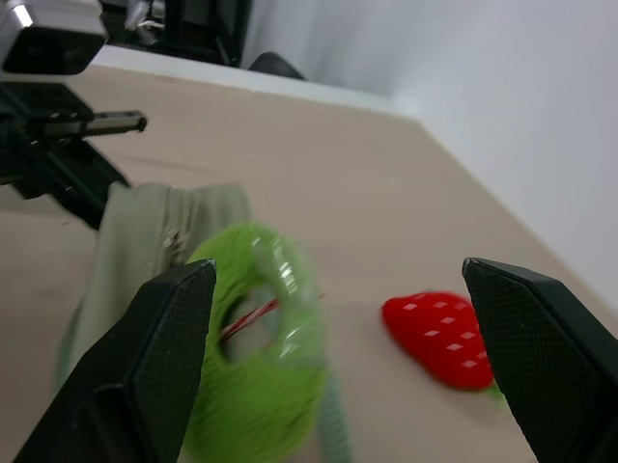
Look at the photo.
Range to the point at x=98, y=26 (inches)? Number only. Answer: 7.4
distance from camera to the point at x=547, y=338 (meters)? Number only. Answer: 0.069
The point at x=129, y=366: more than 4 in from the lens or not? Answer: no
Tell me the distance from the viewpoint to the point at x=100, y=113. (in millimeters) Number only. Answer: 218
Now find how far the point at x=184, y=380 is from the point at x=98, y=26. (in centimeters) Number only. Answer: 19.0
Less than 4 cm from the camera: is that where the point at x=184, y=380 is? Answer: no
